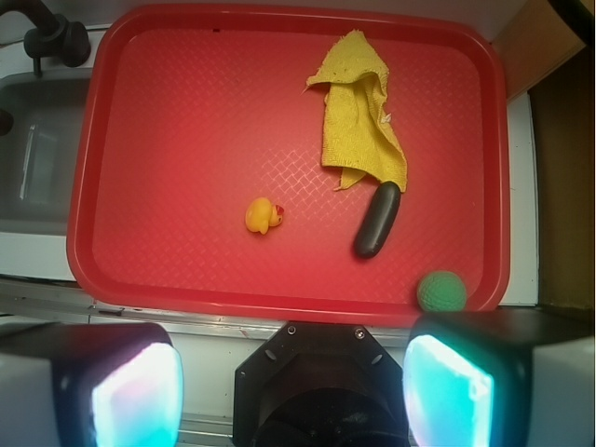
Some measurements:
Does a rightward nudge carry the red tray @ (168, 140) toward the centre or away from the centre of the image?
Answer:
toward the centre
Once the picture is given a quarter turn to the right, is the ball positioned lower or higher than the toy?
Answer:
lower
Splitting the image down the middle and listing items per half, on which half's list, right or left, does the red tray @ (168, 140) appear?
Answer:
left
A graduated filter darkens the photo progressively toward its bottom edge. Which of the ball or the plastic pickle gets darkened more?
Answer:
the ball
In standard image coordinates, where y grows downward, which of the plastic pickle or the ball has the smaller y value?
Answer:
the plastic pickle
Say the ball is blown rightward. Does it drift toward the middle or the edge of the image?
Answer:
the edge
